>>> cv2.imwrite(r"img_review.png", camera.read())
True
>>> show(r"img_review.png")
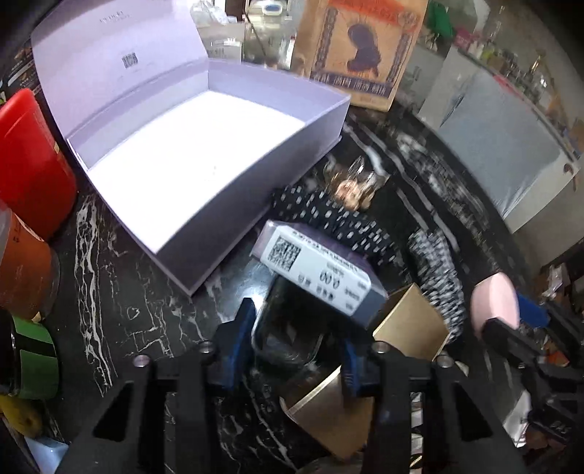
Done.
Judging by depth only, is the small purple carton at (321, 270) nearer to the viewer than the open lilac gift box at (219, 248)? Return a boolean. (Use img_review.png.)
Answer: true
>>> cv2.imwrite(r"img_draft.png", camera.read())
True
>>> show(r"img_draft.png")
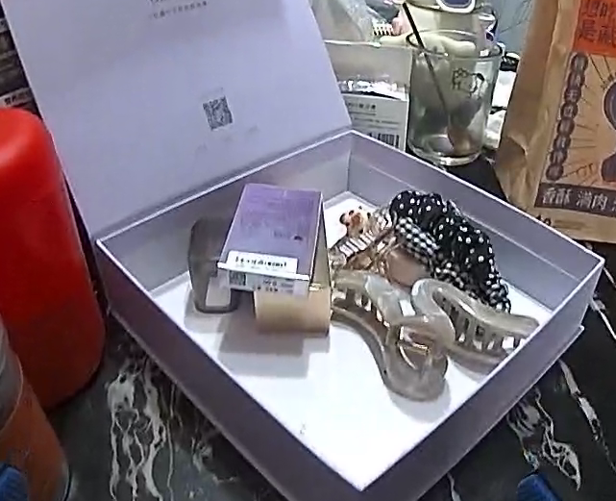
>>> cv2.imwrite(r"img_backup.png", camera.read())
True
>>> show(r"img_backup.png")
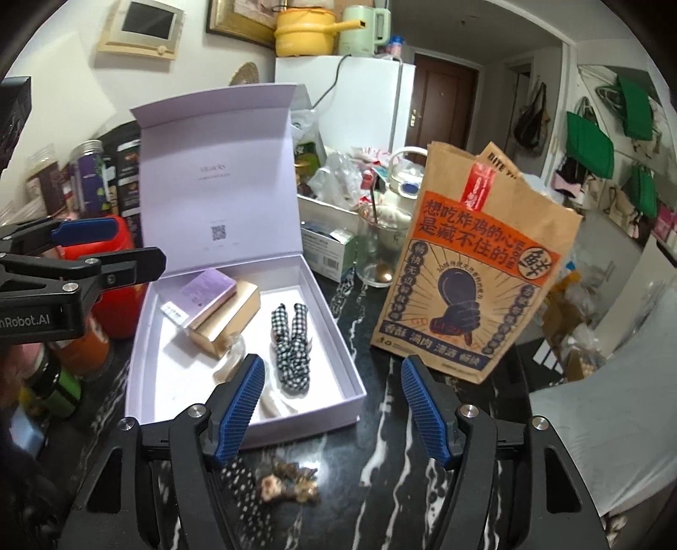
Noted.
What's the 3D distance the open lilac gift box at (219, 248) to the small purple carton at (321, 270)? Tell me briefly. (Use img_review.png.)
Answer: Somewhere around 8.6 cm.
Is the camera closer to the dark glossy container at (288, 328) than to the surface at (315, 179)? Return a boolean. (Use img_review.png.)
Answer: true
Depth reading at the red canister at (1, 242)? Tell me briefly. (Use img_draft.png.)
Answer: Looks like 24.2 cm.
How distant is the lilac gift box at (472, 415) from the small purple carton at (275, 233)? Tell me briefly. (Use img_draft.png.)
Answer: Close to 15.3 cm.
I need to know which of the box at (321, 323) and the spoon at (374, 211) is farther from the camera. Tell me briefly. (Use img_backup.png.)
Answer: The spoon, I'd say.
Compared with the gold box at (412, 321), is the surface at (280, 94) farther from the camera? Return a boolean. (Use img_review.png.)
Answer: true
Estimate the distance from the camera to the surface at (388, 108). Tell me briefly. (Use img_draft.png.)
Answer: That's 48.7 cm.
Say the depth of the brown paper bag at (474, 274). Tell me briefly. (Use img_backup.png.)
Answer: Depth: 21.3 cm.
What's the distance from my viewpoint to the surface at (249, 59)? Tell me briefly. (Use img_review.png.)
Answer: I'd say 29.7 cm.
